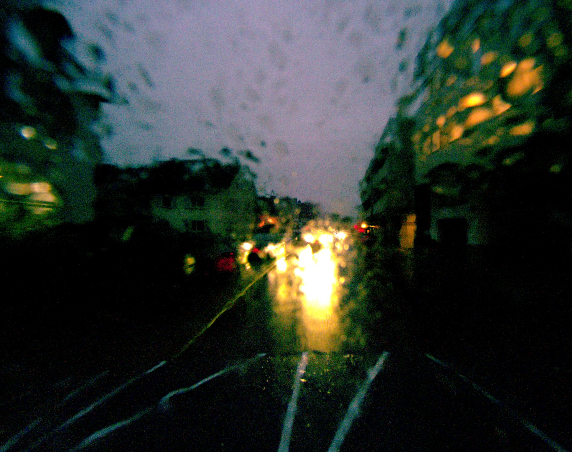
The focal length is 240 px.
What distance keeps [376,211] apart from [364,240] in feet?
13.4

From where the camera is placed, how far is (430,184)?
12.7 metres

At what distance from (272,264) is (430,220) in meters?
9.83

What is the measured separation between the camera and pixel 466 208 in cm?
1014

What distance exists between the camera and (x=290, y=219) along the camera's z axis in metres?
48.6

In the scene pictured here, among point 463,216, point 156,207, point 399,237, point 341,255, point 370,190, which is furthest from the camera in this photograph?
point 370,190

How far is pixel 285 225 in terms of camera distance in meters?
48.8

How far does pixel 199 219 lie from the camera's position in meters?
25.2

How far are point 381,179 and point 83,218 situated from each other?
72.1ft

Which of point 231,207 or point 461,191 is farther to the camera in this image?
point 231,207

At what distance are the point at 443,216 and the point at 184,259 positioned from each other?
12.5 m

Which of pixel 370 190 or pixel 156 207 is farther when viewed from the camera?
pixel 370 190

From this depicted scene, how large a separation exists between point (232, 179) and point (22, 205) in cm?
1786

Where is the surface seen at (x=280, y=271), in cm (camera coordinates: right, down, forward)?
(-21, 200, 1053)

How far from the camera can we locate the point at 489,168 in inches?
349

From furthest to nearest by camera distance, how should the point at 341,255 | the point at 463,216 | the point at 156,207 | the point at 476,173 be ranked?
1. the point at 156,207
2. the point at 341,255
3. the point at 463,216
4. the point at 476,173

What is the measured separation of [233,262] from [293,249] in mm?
15491

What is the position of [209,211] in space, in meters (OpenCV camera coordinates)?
(-7.62, -1.37, 24.88)

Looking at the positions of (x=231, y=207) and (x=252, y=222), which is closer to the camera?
(x=231, y=207)

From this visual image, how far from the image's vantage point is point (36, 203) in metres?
9.37

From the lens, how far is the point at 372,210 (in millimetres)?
30611

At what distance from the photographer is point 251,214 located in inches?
1250

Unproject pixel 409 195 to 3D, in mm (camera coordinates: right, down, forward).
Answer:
(10040, -2435, 18574)
